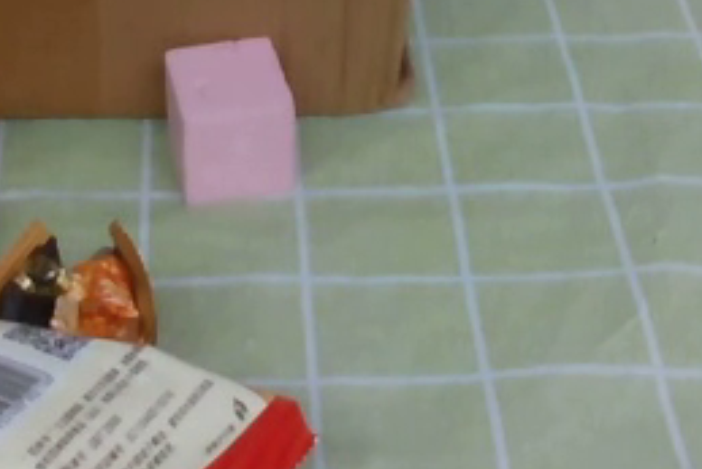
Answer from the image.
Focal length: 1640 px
Edge to edge, the pink cube seen at (229, 98) spans 1.5 inches.
The z-distance from the camera to the pink cube seen at (229, 98) is 20.1 inches.
